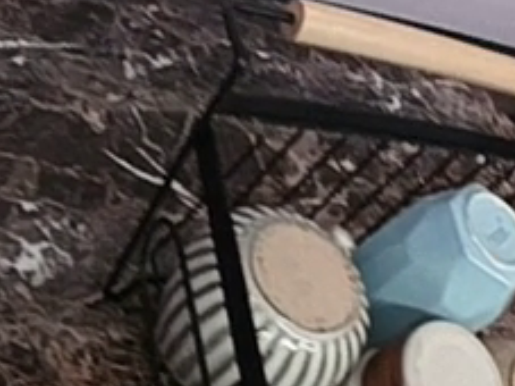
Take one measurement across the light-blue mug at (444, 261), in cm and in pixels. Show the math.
True size ≈ 6.7 cm
Edges: (432, 197), (457, 324)
Size in pixels = √((457 - 432)² + (324 - 197)²) = 129 px
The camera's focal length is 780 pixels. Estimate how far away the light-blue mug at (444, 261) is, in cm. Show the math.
Distance from the camera = focal length · true size / size in pixels = 780 · 6.7 / 129 = 40.5 cm
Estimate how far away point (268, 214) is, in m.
0.371
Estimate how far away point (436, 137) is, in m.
0.381
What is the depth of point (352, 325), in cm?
36.2
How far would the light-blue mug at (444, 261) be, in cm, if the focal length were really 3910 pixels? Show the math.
Distance from the camera = focal length · true size / size in pixels = 3910 · 6.7 / 129 = 203.1 cm
